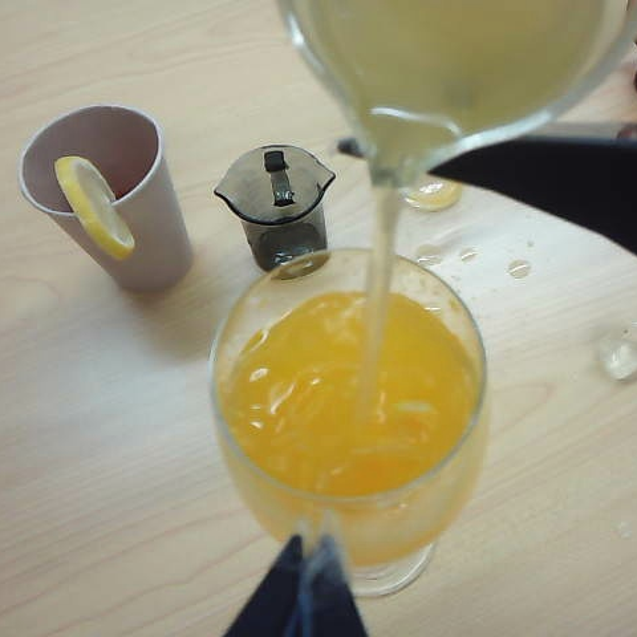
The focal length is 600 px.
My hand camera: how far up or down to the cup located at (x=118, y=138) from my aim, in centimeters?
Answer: 0.3 up
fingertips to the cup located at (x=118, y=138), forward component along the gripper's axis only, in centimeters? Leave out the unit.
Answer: 28.5
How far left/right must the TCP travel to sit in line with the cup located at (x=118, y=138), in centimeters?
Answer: 13.5 to the left
